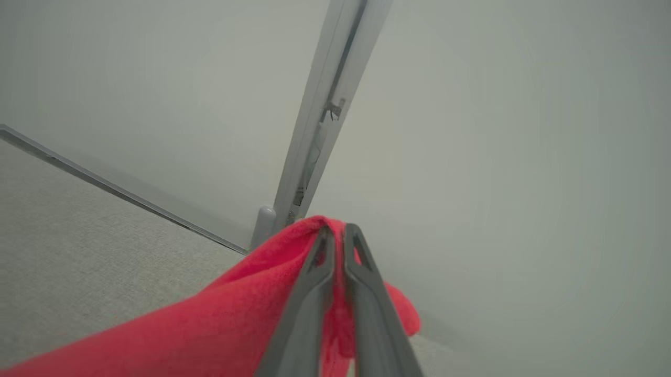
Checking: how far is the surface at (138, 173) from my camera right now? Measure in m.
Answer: 0.60
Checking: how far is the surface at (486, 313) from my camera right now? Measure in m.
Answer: 0.52
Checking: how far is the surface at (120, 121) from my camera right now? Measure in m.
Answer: 0.54
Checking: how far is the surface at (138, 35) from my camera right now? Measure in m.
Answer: 0.44
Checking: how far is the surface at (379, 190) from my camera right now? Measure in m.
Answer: 0.47
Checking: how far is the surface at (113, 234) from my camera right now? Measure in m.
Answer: 0.28
